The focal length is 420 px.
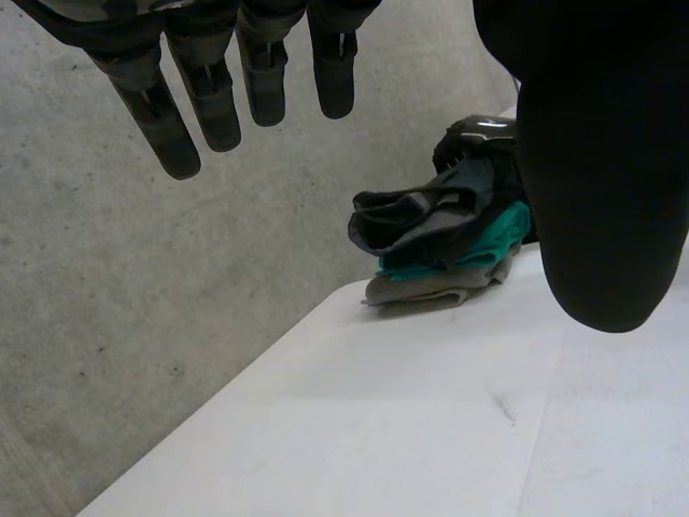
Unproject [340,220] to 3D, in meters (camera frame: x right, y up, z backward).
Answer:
(-0.012, 0.106, -1.067)

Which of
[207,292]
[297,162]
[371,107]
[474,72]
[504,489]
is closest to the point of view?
[504,489]

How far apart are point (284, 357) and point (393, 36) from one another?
1215mm

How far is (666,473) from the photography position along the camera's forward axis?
0.882 ft

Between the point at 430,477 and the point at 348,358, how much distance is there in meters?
0.282

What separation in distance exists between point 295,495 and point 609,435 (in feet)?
0.893

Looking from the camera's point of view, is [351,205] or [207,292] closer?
[207,292]

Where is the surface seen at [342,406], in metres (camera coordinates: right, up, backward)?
(-0.003, -0.172, -0.503)

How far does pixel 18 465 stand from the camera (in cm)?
51.5

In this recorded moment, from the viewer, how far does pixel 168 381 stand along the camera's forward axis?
2.195 ft

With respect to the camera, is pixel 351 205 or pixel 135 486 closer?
pixel 135 486

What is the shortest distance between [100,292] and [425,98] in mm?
1319

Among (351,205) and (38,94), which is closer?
(38,94)

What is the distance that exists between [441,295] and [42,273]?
56.4 cm

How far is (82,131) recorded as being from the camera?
639 mm

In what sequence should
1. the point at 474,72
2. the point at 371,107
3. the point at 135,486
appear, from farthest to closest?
the point at 474,72 → the point at 371,107 → the point at 135,486

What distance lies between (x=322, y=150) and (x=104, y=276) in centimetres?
60.9

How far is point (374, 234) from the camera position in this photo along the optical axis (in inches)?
25.47

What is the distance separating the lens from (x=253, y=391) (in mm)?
660

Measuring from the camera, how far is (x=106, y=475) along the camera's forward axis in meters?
0.581

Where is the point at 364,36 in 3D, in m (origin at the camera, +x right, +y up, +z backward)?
(0.058, 0.704, -1.308)

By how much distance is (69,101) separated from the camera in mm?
633

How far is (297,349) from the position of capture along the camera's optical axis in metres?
0.744
